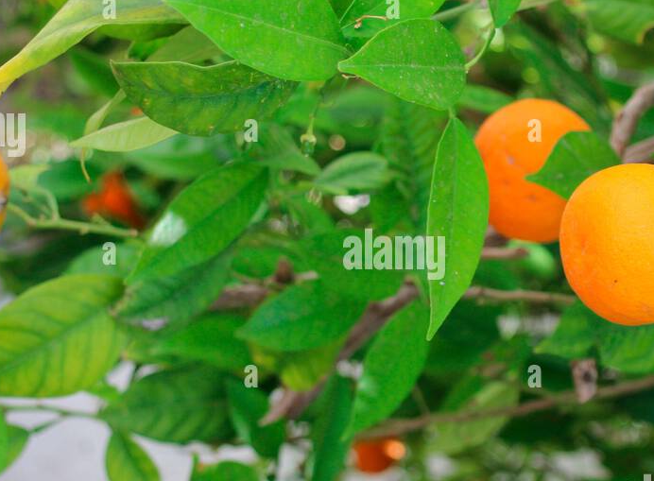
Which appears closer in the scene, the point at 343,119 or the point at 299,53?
the point at 299,53

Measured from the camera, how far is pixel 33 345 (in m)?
0.49

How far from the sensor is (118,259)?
0.55 meters

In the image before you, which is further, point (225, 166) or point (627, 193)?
point (225, 166)

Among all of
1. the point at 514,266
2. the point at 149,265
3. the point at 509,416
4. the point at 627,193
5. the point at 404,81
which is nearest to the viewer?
the point at 404,81

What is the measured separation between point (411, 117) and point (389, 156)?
0.02m

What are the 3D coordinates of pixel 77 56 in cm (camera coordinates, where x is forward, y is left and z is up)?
(62, 15, 11)

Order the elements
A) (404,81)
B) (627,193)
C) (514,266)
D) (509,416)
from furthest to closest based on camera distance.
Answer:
(514,266), (509,416), (627,193), (404,81)

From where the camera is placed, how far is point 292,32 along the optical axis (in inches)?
13.2

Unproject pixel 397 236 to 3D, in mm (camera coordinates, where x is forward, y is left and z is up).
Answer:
(491, -34, 2)

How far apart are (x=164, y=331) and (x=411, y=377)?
127mm

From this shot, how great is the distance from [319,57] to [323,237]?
15cm

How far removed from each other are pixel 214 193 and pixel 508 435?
1.25 ft

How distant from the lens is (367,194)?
0.57 meters

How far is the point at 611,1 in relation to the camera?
23.3 inches

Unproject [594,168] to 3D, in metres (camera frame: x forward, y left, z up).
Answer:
(0.43, -0.11, 0.03)

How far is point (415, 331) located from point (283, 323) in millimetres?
63

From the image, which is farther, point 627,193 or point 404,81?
point 627,193

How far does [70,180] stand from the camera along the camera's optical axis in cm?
74

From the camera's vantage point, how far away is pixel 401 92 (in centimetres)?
32

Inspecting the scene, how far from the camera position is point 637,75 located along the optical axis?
1.26m

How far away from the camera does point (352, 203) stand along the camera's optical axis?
0.68 meters

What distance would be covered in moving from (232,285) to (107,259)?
68 millimetres
